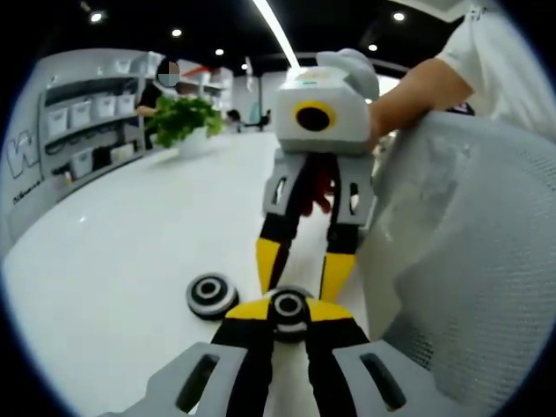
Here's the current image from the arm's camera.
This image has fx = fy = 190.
1. What's the camera depth reading for the wheel at pixel (288, 306)?
Around 12.1 cm.
2. how far is it the spot at pixel (304, 65) to the wheel at pixel (288, 306)
Around 566.6 cm.
3. Estimate, in the real 3D scene, the distance from the spot at pixel (357, 70) to the spot at pixel (387, 201).
Around 17.8 cm.
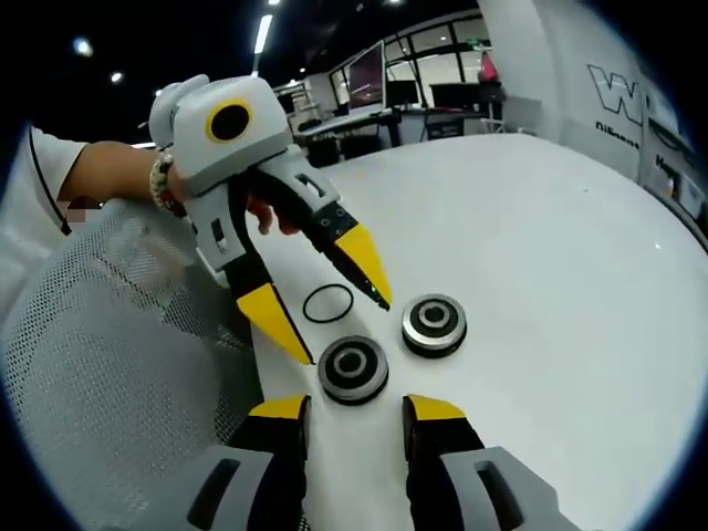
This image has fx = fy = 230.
4. What's the camera depth reading for the spot at pixel (306, 111)?
Around 333.0 cm.
5. how far is it the spot at pixel (258, 144) to the spot at pixel (306, 111)
Around 446.3 cm.
6. Estimate, in the real 3D scene, the distance from the spot at pixel (395, 84) to the spot at pixel (344, 82).
Around 307.8 cm.
